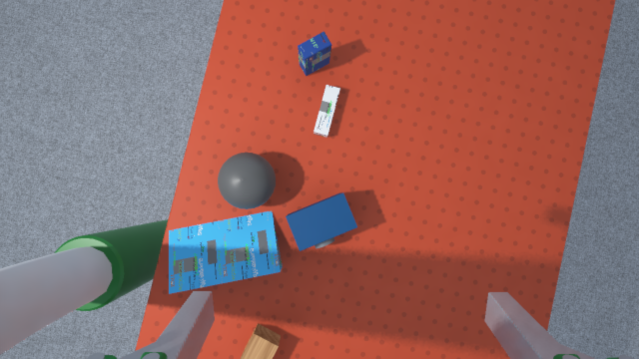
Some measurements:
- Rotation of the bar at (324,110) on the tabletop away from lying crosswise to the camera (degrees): 75
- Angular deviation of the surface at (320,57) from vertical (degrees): 0
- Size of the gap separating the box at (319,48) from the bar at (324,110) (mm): 26
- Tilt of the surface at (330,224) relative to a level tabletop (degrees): 0
